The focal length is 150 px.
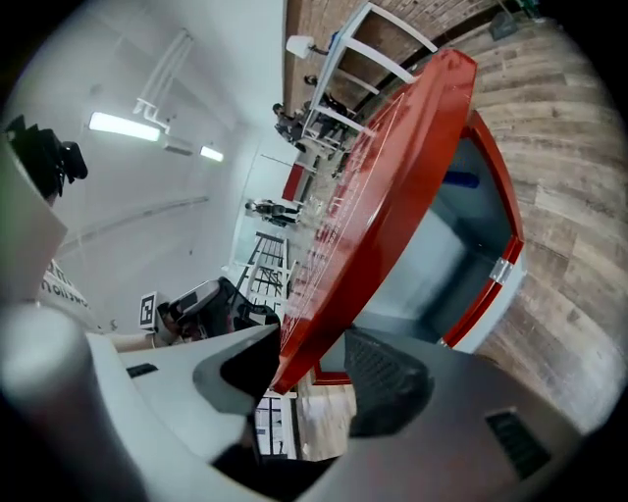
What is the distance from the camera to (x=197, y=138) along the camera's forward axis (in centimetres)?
242.1

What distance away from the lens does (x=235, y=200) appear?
481.3 centimetres

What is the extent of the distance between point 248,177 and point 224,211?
1.53 meters

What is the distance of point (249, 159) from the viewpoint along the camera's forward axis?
14.136 feet

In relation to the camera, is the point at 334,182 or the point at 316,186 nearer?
the point at 334,182

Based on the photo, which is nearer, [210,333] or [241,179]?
[210,333]

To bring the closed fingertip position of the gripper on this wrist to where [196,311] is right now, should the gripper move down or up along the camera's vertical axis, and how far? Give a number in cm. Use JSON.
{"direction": "down", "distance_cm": 3.7}

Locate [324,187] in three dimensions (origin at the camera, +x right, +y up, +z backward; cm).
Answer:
(20.4, 125.8, -266.7)

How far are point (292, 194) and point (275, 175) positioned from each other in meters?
1.12

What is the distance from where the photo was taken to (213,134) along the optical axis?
9.639 ft

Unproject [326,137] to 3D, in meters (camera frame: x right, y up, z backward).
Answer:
(0.223, 2.037, -2.199)

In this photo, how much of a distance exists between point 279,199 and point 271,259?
2195 mm

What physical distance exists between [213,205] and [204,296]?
6.04 meters

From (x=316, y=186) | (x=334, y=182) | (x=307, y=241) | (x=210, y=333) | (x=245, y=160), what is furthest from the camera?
(x=245, y=160)

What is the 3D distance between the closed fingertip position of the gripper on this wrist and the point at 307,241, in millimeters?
2602

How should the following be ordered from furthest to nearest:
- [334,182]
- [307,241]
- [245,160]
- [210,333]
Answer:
[245,160], [307,241], [334,182], [210,333]

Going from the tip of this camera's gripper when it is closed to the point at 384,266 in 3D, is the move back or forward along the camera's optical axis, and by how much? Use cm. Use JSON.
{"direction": "back", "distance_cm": 3.9}

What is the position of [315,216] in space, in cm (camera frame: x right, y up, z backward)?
(3.5, 68.7, -264.3)

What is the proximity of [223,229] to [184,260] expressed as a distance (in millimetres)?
1790

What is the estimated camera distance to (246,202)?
16.172 ft

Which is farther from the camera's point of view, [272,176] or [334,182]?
[272,176]

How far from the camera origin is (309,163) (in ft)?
14.76

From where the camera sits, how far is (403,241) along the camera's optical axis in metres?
0.06

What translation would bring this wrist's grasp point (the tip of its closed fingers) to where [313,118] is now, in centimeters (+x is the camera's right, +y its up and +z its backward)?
(0.7, 238.7, -190.9)

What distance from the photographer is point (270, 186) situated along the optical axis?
4.85 meters

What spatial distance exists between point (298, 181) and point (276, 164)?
1171 millimetres

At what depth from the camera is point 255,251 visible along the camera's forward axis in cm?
411.2
